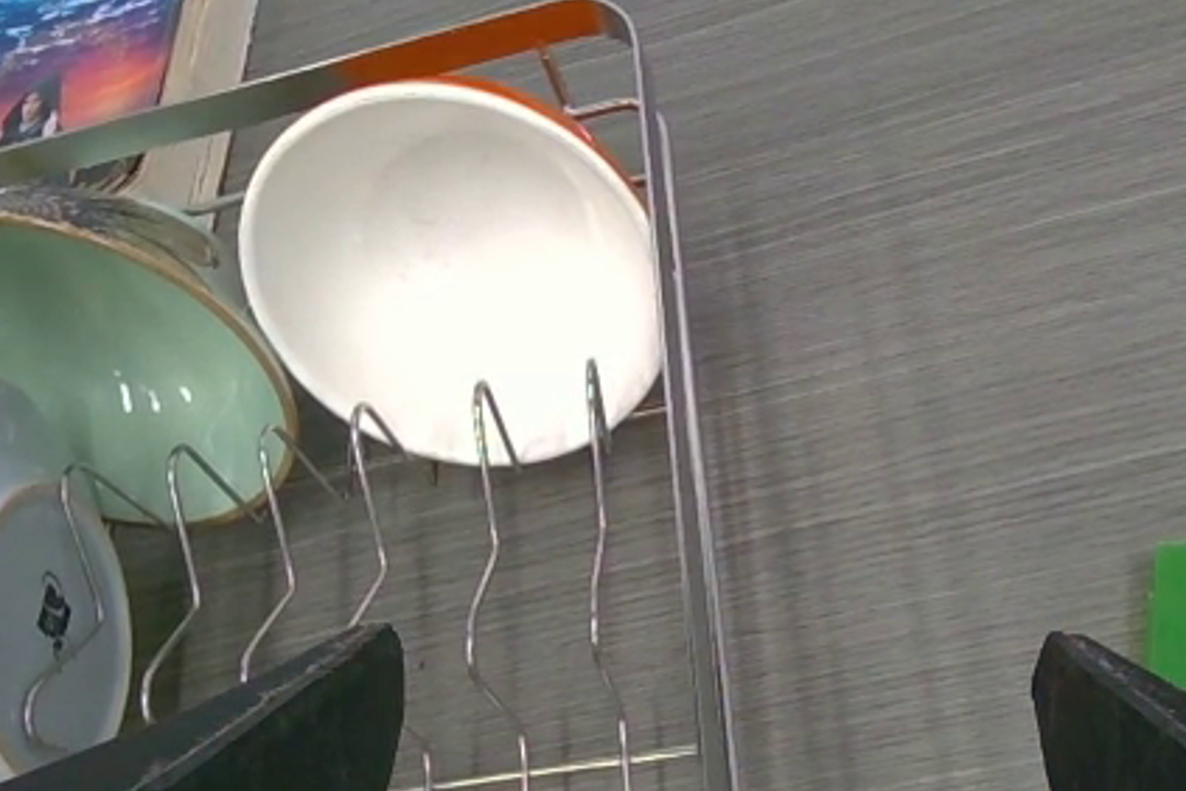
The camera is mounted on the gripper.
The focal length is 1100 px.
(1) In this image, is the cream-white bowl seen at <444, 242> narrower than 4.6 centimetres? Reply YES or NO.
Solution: NO
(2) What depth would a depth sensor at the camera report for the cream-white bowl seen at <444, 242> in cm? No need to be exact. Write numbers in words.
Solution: thirty centimetres
